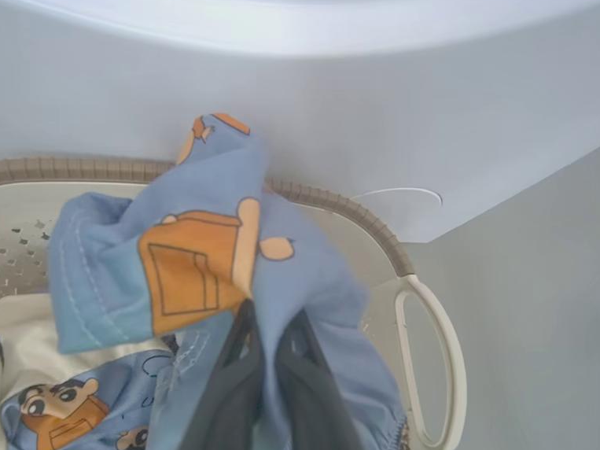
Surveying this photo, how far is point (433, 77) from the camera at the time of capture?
0.193 metres

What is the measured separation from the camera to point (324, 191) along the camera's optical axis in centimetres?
27.8

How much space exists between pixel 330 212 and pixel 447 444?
0.495ft

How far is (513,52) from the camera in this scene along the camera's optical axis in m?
0.184

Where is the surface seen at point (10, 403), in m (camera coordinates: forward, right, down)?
(0.173, -0.138, 0.085)

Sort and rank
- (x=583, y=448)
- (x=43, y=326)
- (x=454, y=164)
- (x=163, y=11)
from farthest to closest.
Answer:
1. (x=583, y=448)
2. (x=454, y=164)
3. (x=43, y=326)
4. (x=163, y=11)

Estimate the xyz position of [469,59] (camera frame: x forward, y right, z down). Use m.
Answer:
(0.184, 0.077, -0.076)

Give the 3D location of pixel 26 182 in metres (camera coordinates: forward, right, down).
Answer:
(0.194, -0.143, -0.022)

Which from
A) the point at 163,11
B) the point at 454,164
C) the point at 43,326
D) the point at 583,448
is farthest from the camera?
the point at 583,448

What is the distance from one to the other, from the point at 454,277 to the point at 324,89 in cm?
34.3

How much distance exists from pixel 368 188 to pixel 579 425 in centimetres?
40.2

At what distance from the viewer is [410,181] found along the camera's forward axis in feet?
0.984

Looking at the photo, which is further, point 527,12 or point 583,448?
point 583,448

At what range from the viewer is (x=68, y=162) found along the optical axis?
0.201 meters

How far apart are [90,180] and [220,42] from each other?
0.110 metres

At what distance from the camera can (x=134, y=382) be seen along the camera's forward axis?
212 millimetres

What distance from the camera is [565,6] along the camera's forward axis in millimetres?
163

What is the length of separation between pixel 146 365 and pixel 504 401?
15.03 inches

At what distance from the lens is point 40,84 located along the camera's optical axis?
152 mm

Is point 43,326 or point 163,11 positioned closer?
point 163,11

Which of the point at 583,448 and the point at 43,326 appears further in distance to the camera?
the point at 583,448

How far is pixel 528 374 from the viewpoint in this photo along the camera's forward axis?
0.447 m
